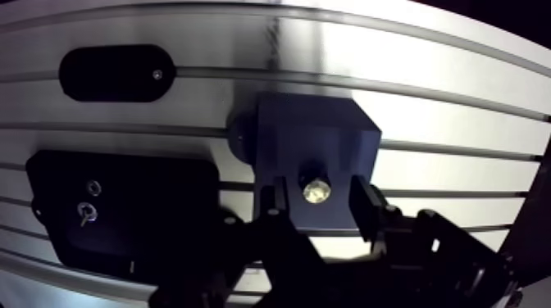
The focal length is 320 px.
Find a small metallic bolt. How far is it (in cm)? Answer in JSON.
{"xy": [316, 192], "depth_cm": 18.7}
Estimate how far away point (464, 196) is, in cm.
29.0
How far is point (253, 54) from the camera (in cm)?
22.5
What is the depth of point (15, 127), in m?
0.251
